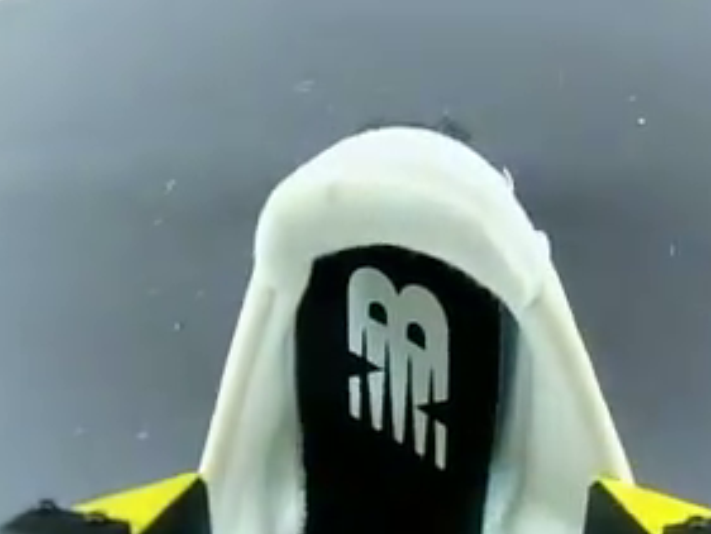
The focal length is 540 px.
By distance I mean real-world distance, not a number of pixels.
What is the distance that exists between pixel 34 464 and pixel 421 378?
0.205 m

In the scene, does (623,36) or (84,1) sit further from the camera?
(84,1)

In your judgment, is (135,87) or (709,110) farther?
(135,87)

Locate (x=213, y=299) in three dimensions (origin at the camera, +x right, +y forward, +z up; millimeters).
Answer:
(-56, 206, -13)

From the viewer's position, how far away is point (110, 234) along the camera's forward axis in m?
0.218

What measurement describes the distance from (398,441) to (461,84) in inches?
5.32

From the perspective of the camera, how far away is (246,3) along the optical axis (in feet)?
0.712

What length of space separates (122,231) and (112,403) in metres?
0.075

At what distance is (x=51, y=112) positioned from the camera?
23.2cm

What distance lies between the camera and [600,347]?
0.181 meters

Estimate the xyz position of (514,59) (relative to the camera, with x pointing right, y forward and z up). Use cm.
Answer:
(6.2, 19.5, 8.4)

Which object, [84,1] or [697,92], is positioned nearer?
[697,92]

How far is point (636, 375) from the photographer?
177 millimetres

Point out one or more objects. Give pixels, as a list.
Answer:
- white shoe (406, 183)

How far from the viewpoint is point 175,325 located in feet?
0.683

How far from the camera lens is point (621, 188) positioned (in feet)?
0.603

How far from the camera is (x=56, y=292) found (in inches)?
8.69

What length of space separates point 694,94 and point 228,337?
21.5 cm
